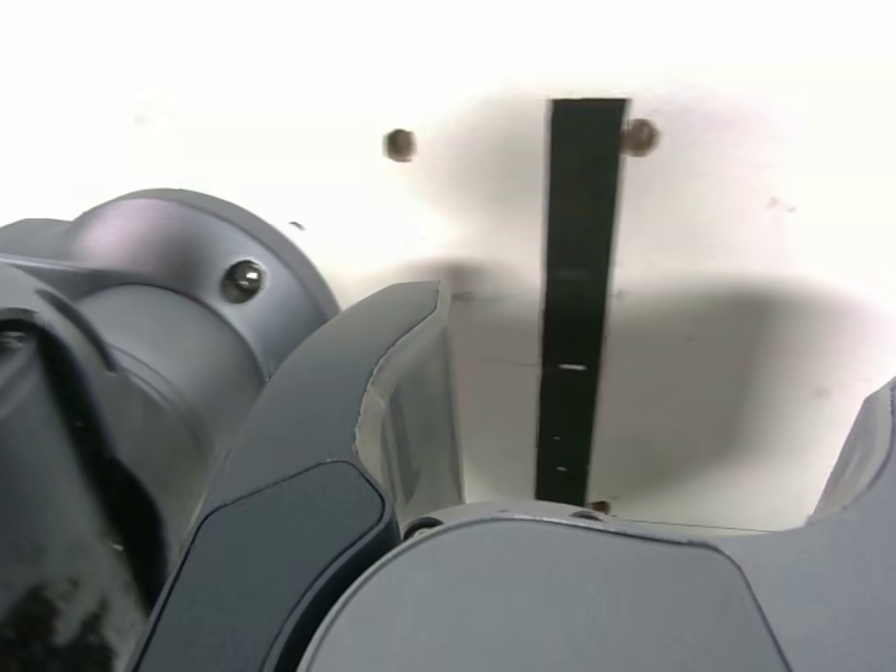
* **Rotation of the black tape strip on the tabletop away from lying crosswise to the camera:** 87°
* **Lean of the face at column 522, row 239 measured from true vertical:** 90°
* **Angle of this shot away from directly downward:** 30°
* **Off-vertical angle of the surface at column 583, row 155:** 90°
